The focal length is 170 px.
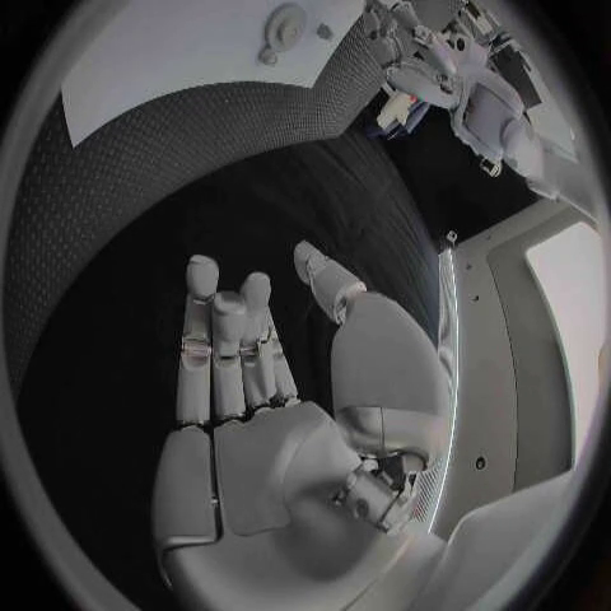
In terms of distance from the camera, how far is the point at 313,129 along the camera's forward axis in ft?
1.346

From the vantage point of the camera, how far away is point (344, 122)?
499mm

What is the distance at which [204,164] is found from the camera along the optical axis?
22.7 centimetres

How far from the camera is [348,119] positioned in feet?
1.588

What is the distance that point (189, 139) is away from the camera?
0.162 metres

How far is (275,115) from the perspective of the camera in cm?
26.0

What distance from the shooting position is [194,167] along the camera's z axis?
211 millimetres

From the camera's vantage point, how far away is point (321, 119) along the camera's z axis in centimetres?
38.5

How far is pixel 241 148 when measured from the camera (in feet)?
0.898
